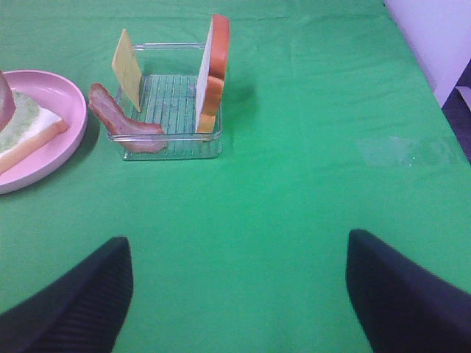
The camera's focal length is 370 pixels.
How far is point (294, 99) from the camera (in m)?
0.54
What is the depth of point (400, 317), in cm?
8.8
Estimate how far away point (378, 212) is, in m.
0.42
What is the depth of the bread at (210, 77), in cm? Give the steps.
Actual span ≈ 13.9 cm
Edge pixels: (202, 132), (221, 16)
Span in the image = √((221 - 202)² + (132 - 16)²) = 118 px
Depth = focal length × actual span / span in the image = 370 × 13.9 / 118 = 43.6 cm
